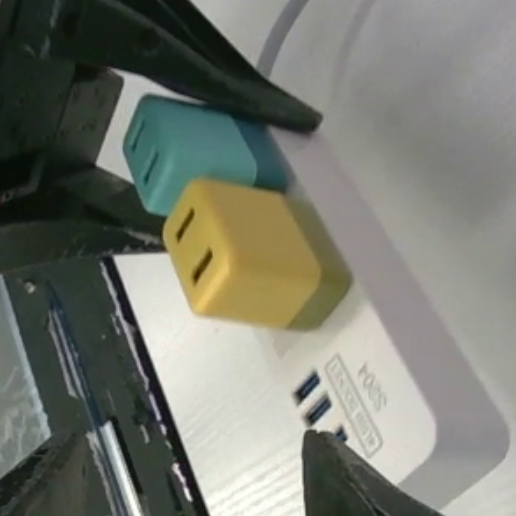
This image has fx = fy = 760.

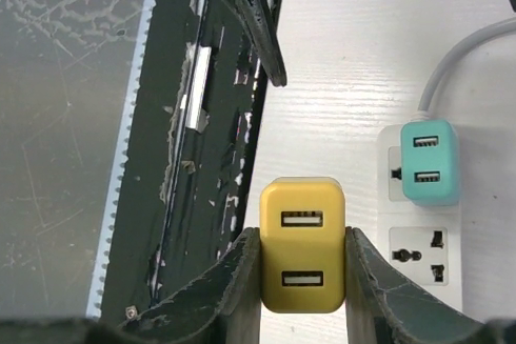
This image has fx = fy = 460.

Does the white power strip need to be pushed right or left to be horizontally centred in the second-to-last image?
left
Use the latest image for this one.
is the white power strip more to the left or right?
right
